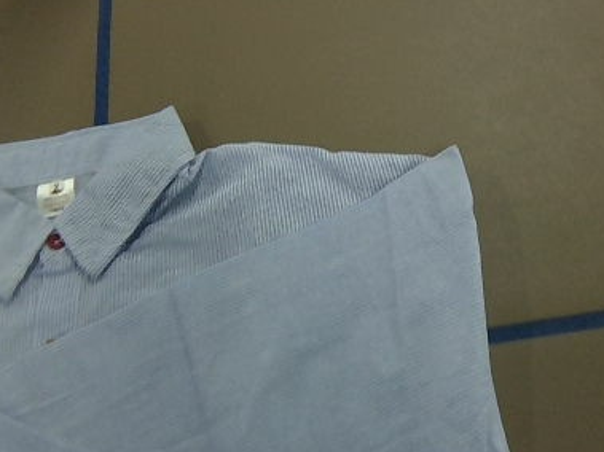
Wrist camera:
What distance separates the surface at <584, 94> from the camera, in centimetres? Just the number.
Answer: 45.4
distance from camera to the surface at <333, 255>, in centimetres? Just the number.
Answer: 43.3
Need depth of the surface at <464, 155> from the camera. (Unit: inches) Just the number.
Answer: 17.7
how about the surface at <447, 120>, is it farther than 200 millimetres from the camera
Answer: Yes.
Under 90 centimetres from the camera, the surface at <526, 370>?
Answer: Yes.
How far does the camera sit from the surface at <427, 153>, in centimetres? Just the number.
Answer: 45.5
